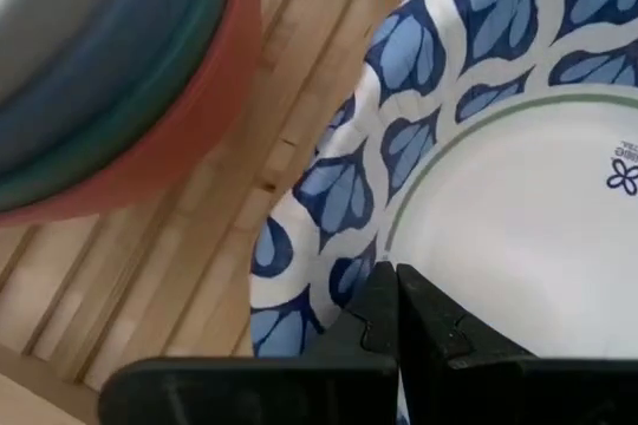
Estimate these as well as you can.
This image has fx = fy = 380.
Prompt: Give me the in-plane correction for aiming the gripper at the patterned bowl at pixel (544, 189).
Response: right: 5.6cm and up: 1.5cm

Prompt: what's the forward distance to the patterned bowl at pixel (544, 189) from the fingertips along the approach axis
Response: about 3.7cm

